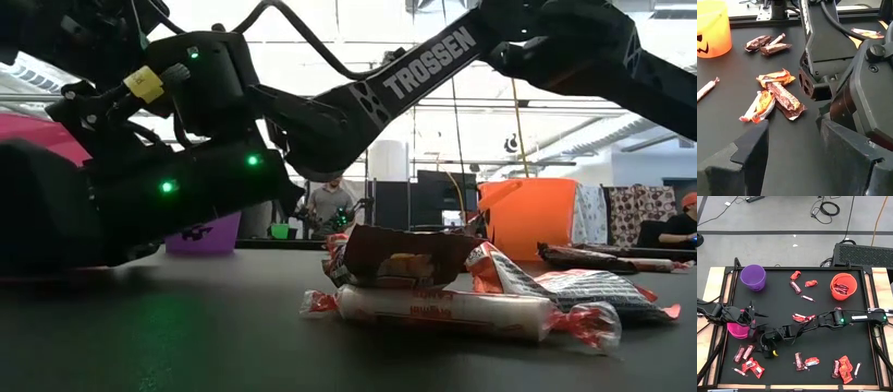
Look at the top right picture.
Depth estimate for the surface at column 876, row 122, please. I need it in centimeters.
10.9

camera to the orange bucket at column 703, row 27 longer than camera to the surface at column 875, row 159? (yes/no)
Yes

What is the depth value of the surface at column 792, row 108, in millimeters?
310

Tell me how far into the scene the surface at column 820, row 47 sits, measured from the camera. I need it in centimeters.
21.6

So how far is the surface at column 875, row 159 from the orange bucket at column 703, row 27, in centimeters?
46.7

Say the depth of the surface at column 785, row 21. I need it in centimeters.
61.6

